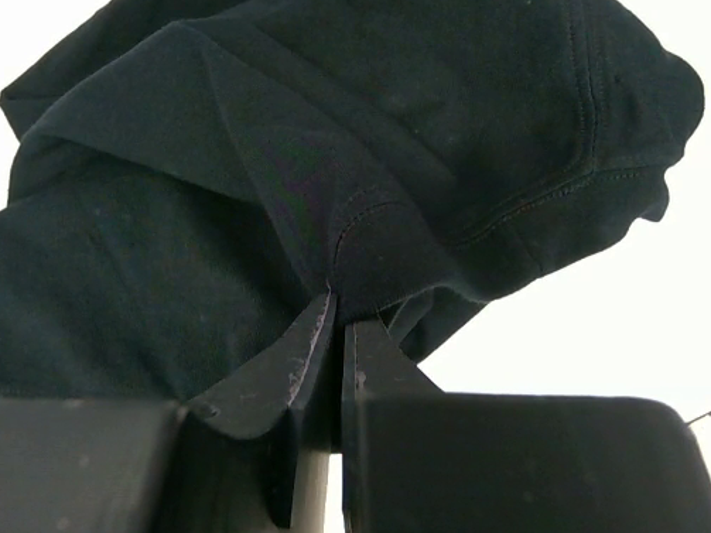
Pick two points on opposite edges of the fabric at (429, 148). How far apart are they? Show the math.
True size ≈ 26.6 cm
Edge pixels: (20, 148), (683, 148)
Size in the image = 683 - 20 = 663 px
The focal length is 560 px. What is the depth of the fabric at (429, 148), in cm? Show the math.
Depth = focal length × true size / size in the image = 560 × 26.6 / 663 = 22.5 cm
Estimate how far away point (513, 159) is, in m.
0.20
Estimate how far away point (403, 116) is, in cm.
20.3
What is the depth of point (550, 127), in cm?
19.7
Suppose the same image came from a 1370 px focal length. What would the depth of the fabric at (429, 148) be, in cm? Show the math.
Depth = focal length × true size / size in the image = 1370 × 26.6 / 663 = 55.0 cm
